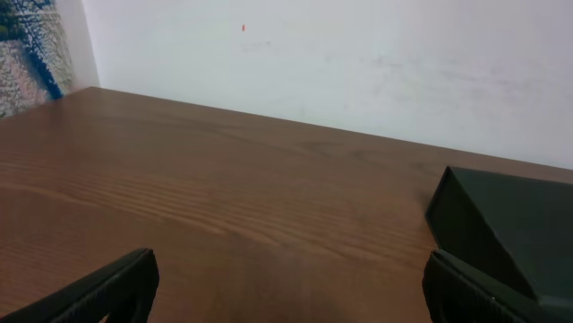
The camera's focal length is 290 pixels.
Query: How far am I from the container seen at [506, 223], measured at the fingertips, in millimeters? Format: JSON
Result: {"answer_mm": 278}
